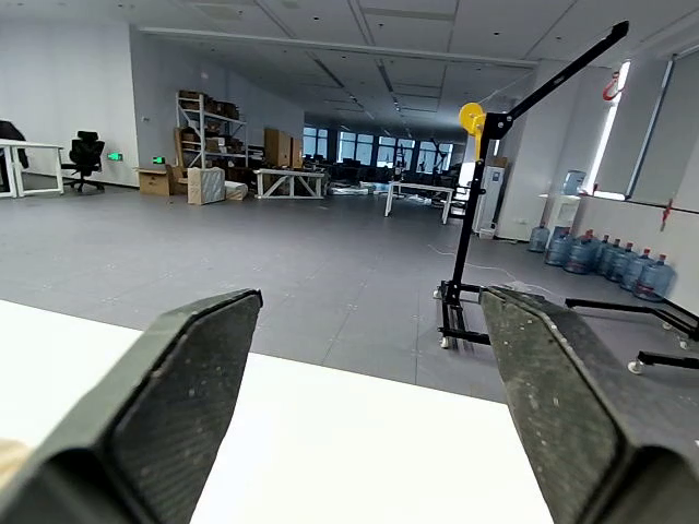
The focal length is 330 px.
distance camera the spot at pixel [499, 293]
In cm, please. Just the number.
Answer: 9.0
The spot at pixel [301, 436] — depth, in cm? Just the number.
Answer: 34.9
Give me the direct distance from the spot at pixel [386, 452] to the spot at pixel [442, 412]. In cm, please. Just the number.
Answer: 9.9
